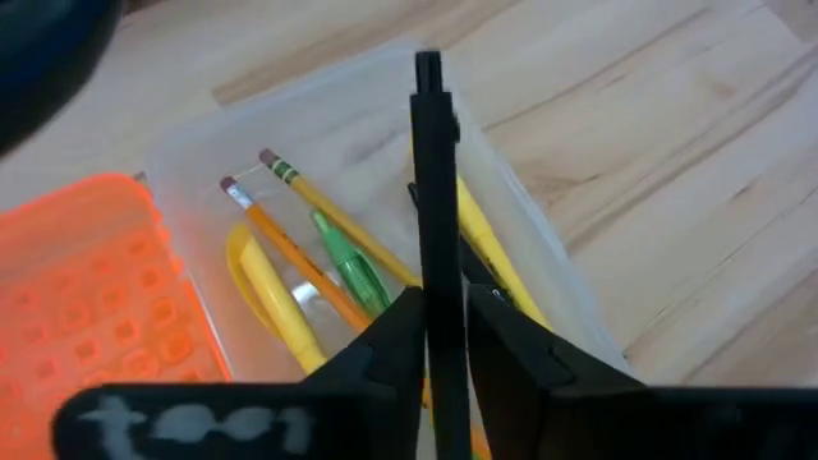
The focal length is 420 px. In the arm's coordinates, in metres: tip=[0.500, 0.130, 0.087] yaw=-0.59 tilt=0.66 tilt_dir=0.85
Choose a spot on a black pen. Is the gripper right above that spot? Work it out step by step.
Black pen: pixel (432, 243)
Going straight down, the gripper lands at: (450, 306)
Offset right in the picture: about -0.007 m
Offset up in the picture: about 0.011 m
Picture right, in the arm's axes = (cos(yaw), sin(yaw)) = (cos(-0.59), sin(-0.59)) = (0.831, -0.556)
Picture up, in the arm's axes = (-sin(yaw), cos(yaw)) = (0.556, 0.831)
Move = offset right * picture right + offset up * picture up = -0.007 * (0.831, -0.556) + 0.011 * (0.556, 0.831) = (0.000, 0.013) m
New position = tip + move = (0.500, 0.130) + (0.000, 0.013) = (0.500, 0.143) m
Length of the move = sqrt(0.000^2 + 0.013^2) = 0.013 m
Lined up (within 0.02 m)? 0.013 < 0.02, so yes
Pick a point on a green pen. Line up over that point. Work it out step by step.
Green pen: pixel (350, 266)
Going straight down, the gripper lands at: (450, 306)
Offset right in the picture: about -0.029 m
Offset up in the picture: about 0.026 m
Picture right, in the arm's axes = (cos(yaw), sin(yaw)) = (cos(-0.59), sin(-0.59)) = (0.831, -0.556)
Picture up, in the arm's axes = (-sin(yaw), cos(yaw)) = (0.556, 0.831)
Move = offset right * picture right + offset up * picture up = -0.029 * (0.831, -0.556) + 0.026 * (0.556, 0.831) = (-0.010, 0.038) m
New position = tip + move = (0.500, 0.130) + (-0.010, 0.038) = (0.490, 0.168) m
Length of the move = sqrt((-0.010)^2 + 0.038^2) = 0.039 m
Lined up before the move (within 0.02 m)? 0.039 >= 0.02, so no
